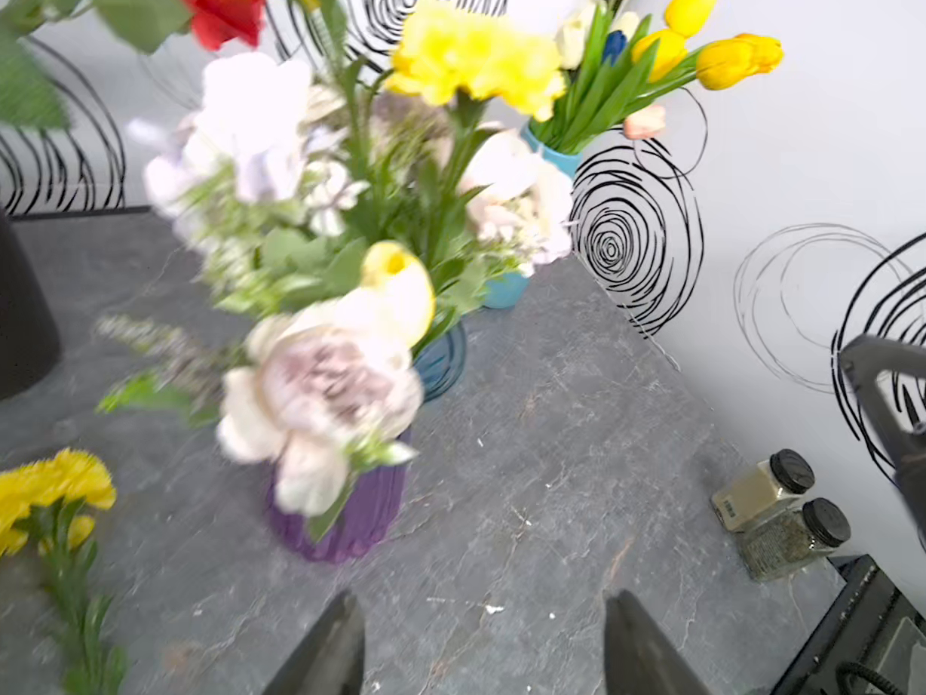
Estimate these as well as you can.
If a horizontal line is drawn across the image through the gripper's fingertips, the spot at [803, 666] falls below it.
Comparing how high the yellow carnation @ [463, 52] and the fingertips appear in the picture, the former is higher.
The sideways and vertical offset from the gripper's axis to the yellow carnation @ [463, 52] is 1 centimetre to the left and 9 centimetres up.
